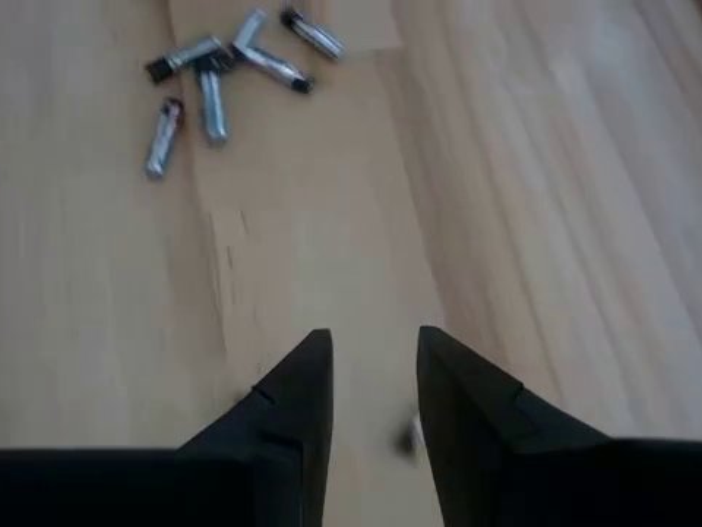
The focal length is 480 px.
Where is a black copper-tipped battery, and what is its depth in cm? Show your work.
Location: (173, 60)
Edges: (150, 75), (219, 40)
Apparent span = sqrt((219 - 150)^2 + (75 - 40)^2) = 77 px
Actual span ≈ 4.3 cm
Distance = focal length * actual span / apparent span = 480 * 4.3 / 77 = 26.8 cm
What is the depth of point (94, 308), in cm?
22.0
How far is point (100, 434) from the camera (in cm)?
20.6
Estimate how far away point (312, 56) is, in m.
0.280
